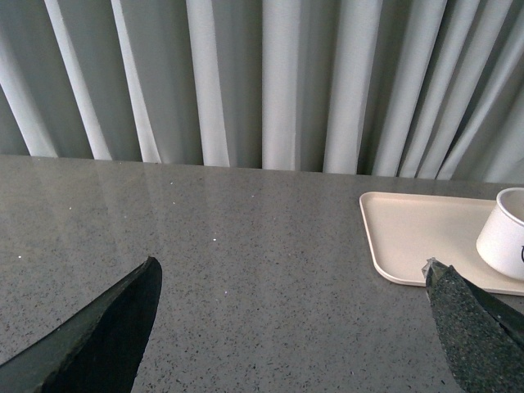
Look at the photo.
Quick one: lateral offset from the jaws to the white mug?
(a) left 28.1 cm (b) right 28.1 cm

(b)

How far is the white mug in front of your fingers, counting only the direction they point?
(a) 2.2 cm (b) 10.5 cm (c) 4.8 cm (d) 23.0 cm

(d)

